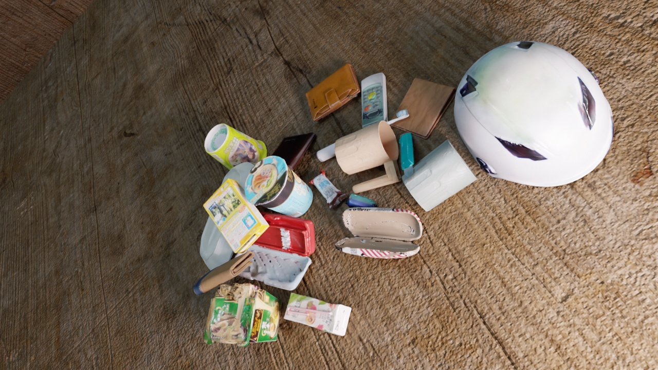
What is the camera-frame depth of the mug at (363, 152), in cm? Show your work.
Opposite edges: (340, 167), (397, 143)
Physical span parallel to the image plane ≈ 12.5 cm
Apparent span = √((397 − 340)² + (167 − 143)²) = 62 px
Focal length ≈ 470 px
Depth = focal length × physical span / apparent span = 470 × 12.5 / 62 = 94.8 cm
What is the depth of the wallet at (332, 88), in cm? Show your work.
Opposite edges: (309, 108), (356, 76)
Physical span parallel to the image plane ≈ 13.2 cm
Apparent span = √((356 − 309)² + (108 − 76)²) = 57 px
Depth = focal length × physical span / apparent span = 470 × 13.2 / 57 = 108.8 cm
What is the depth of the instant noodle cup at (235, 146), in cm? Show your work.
Opposite edges: (210, 130), (265, 157)
Physical span parallel to the image plane ≈ 15.1 cm
Apparent span = √((265 − 210)² + (157 − 130)²) = 61 px
Depth = focal length × physical span / apparent span = 470 × 15.1 / 61 = 116.3 cm
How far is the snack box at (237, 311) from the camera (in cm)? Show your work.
Opposite edges: (208, 314), (279, 314)
Physical span parallel to the image plane ≈ 13.9 cm
Apparent span = 279 − 208 = 71 px
Depth = focal length × physical span / apparent span = 470 × 13.9 / 71 = 92.0 cm
